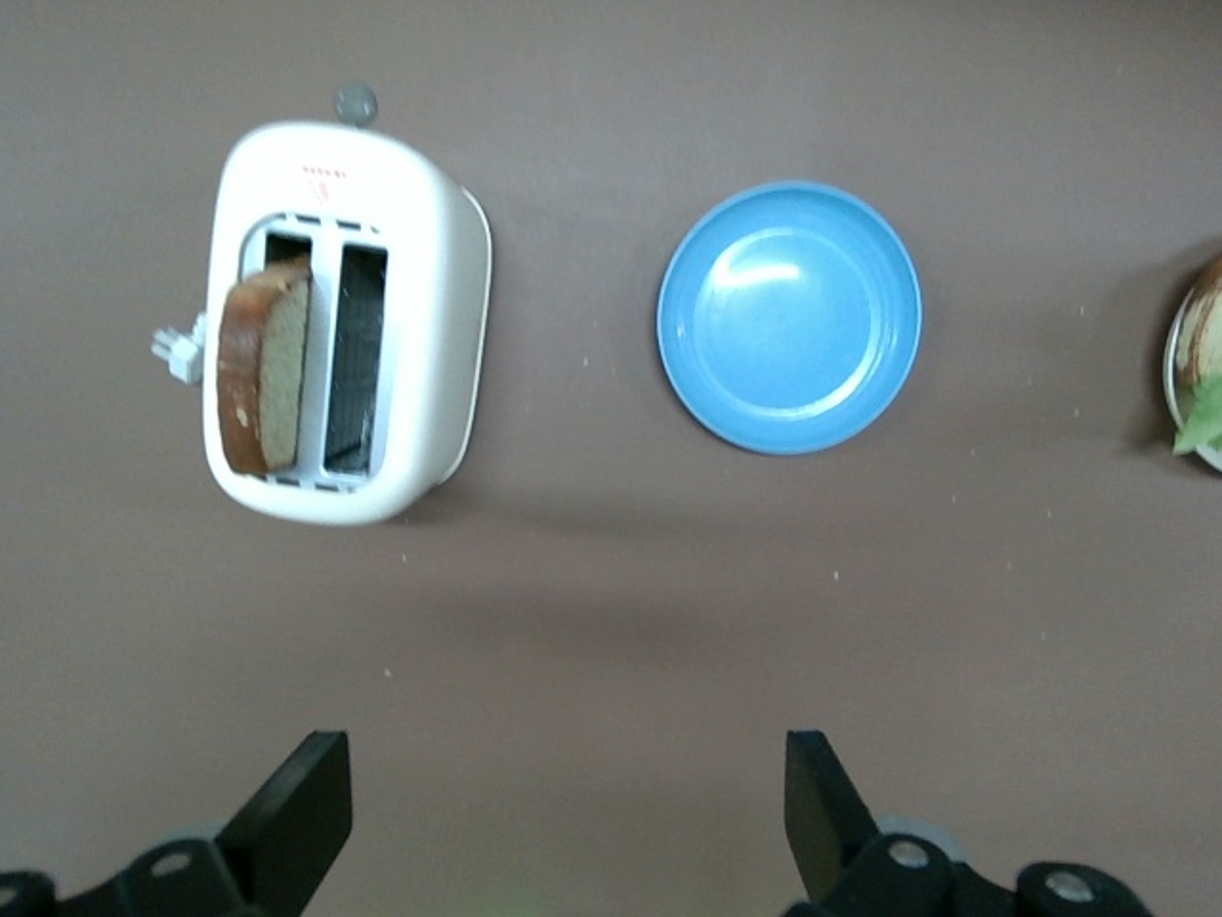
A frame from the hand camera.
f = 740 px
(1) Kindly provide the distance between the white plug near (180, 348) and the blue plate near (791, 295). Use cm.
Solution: 45.4 centimeters.
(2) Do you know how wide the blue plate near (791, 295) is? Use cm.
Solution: 19.7 centimeters.
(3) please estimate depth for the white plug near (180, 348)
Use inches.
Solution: 21.1 inches.
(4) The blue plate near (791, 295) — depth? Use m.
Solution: 0.564 meters.
